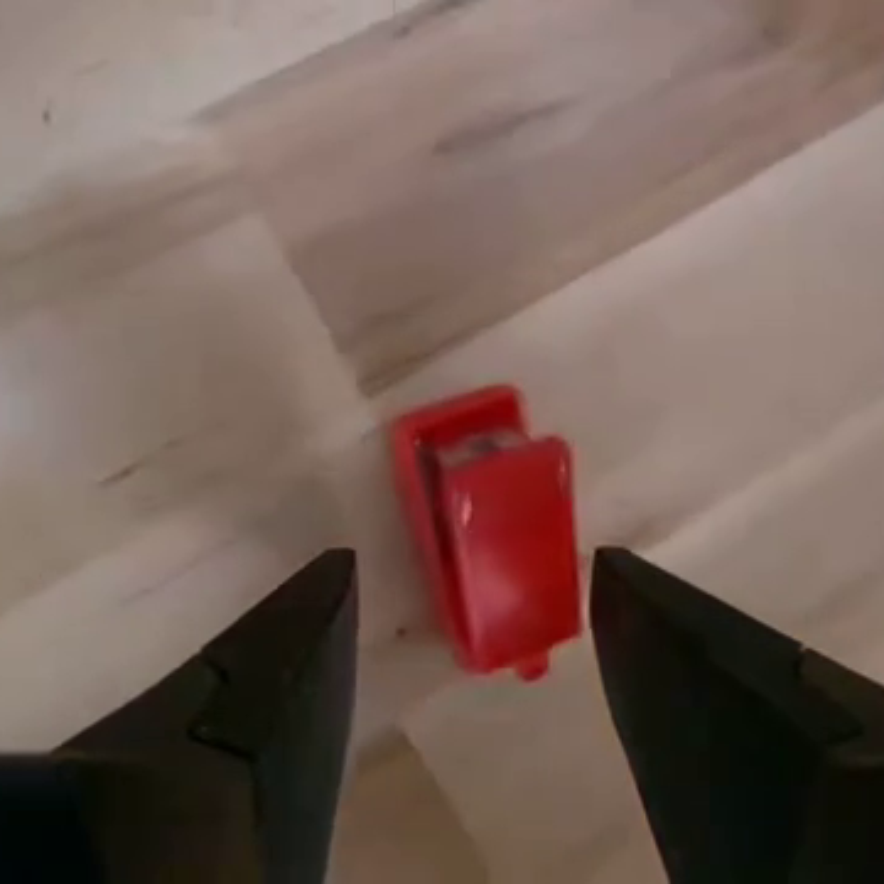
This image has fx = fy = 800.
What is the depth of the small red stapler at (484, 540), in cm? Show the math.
Physical size: about 2.2 cm
Endpoints: (423, 559), (573, 513)
Size in the image = sqrt((573 - 423)^2 + (559 - 513)^2) = 157 px
Depth = focal length * physical size / size in the image = 800 * 2.2 / 157 = 11.2 cm
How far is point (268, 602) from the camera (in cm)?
8.7
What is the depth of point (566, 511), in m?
0.106
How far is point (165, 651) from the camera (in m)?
0.111
